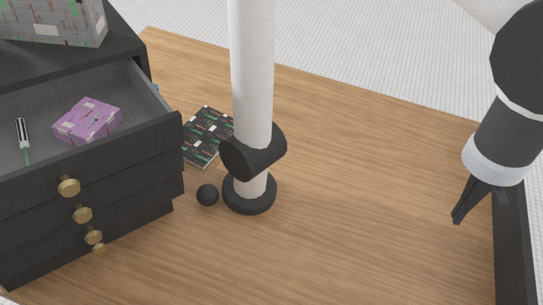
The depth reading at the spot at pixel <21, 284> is 79 centimetres.
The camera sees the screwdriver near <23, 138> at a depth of 60 centimetres.
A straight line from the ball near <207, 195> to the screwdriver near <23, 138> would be 43 centimetres long.
